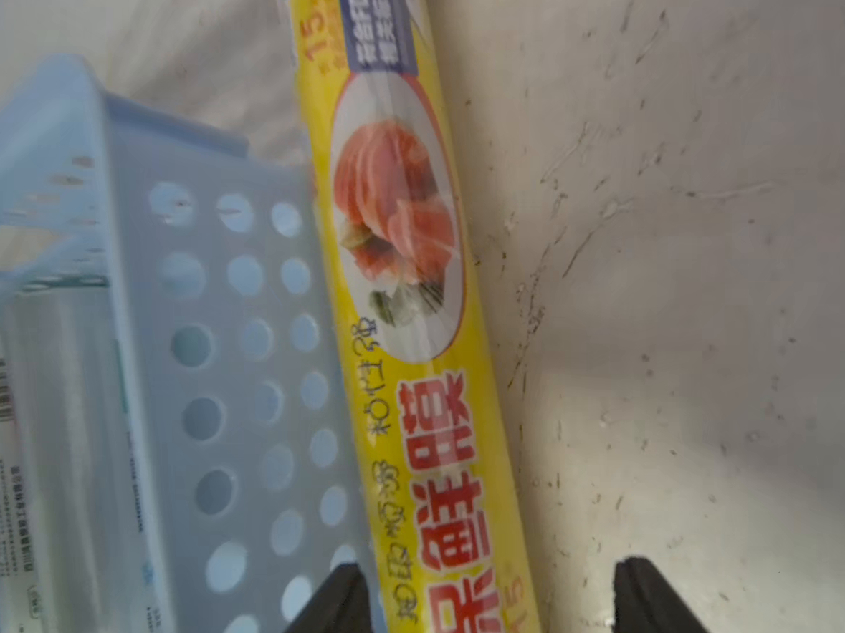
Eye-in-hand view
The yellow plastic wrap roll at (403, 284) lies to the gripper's left.
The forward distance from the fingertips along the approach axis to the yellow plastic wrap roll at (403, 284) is four centimetres.
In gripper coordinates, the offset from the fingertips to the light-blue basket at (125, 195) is seven centimetres to the left, seven centimetres up and three centimetres forward.
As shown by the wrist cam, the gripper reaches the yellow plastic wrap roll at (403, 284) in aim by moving up.
